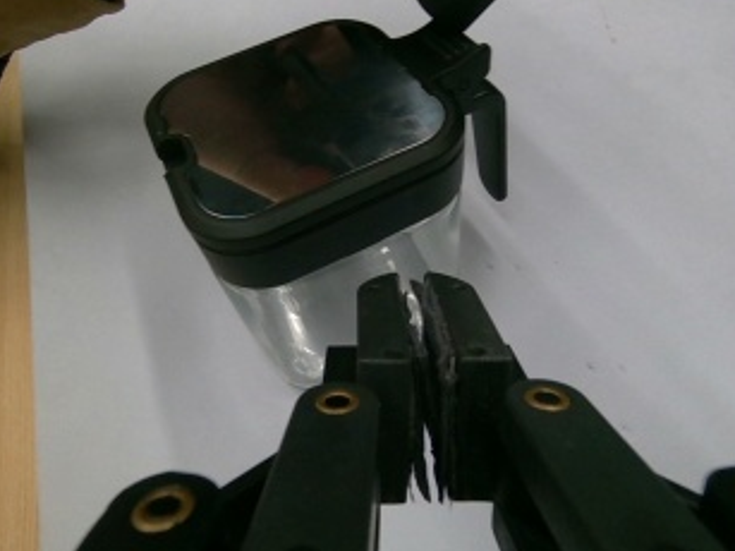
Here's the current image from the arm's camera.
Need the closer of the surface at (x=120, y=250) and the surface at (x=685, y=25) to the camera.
surface at (x=120, y=250)
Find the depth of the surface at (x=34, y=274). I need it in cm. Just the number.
23.4
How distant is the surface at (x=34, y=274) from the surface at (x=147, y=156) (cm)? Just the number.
8.1
